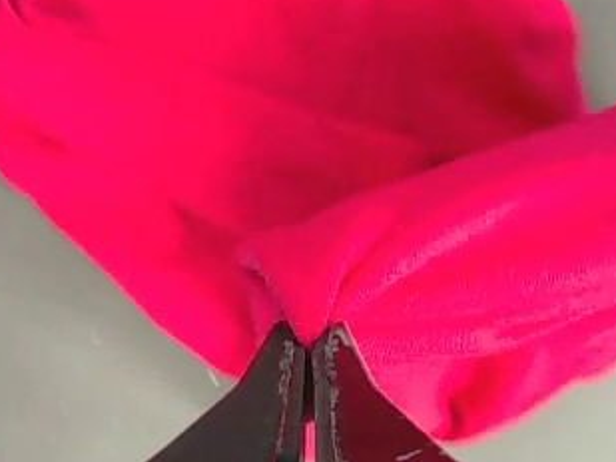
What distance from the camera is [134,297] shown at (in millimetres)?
257

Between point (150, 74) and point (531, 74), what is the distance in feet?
0.422

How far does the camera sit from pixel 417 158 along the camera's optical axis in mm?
261

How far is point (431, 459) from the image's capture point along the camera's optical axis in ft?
0.275

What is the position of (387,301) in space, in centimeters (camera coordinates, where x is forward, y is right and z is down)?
(15.9, 1.6, 1.4)

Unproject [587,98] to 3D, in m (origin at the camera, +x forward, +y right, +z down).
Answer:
(0.294, 0.105, -0.050)

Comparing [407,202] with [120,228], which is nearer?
[407,202]

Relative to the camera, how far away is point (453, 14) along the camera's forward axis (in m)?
0.260

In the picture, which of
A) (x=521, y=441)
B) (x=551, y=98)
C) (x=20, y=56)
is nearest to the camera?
(x=20, y=56)

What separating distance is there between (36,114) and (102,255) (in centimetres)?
4.9

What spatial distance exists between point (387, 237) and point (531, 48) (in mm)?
147

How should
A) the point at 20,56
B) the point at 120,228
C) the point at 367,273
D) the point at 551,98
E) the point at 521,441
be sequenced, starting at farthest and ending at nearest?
the point at 521,441 > the point at 551,98 > the point at 120,228 > the point at 20,56 > the point at 367,273

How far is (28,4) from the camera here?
22.0 centimetres

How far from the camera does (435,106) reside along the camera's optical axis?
0.870 feet

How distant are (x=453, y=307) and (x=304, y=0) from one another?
12.5 centimetres

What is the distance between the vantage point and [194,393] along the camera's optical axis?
0.280 meters

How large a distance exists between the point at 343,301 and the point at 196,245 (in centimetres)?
11.6

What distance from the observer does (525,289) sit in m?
0.166

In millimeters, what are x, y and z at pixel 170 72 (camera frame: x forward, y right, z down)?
(238, -42, -48)

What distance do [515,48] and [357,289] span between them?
15.2cm

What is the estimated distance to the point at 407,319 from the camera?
165 mm

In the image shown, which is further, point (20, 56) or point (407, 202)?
point (20, 56)
